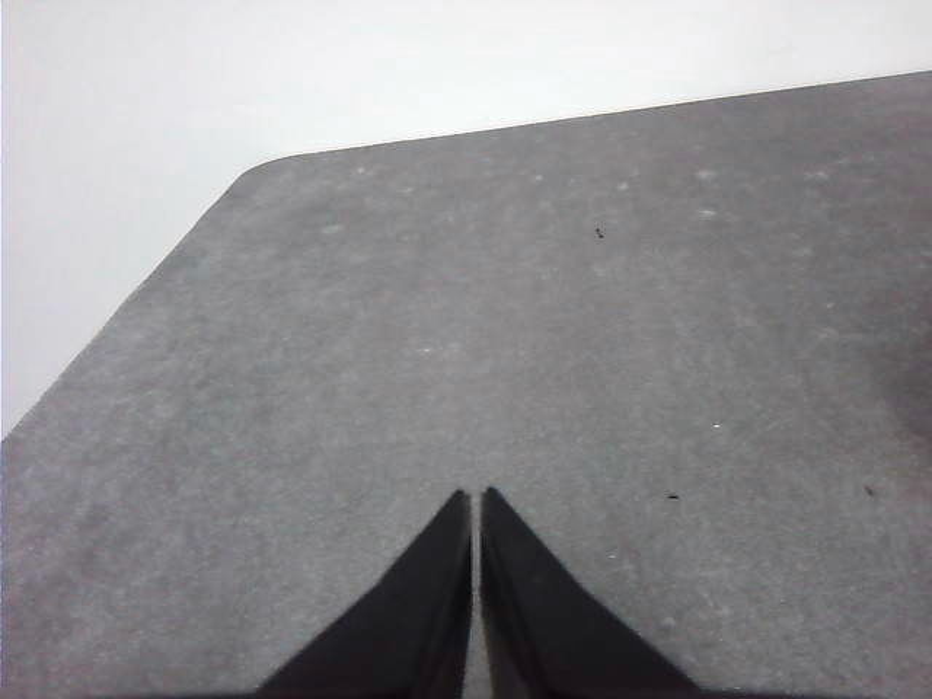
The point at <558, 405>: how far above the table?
About 0.0 cm
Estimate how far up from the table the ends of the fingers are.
About 11.4 cm
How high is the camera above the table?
About 20.7 cm
